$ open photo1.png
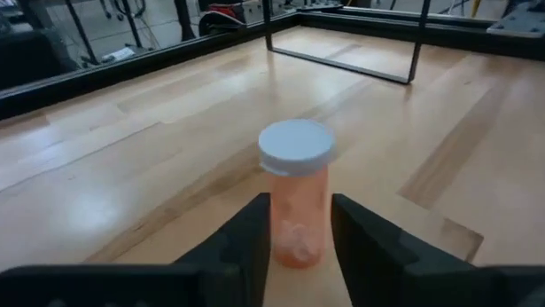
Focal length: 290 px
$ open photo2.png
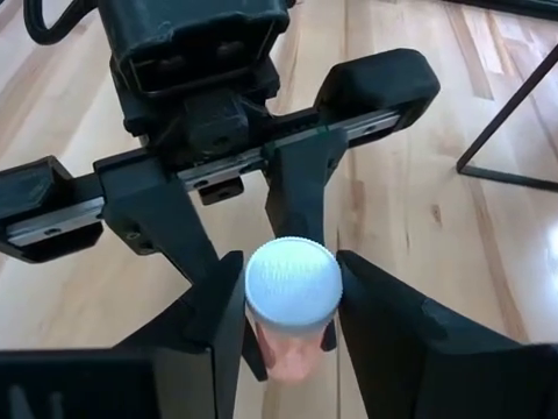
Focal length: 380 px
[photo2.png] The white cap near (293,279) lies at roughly 0.100 metres from the camera.
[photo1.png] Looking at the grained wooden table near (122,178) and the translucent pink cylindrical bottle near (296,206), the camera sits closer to the translucent pink cylindrical bottle.
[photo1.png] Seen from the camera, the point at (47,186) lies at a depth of 0.187 metres.
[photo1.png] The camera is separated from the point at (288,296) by 0.116 metres.
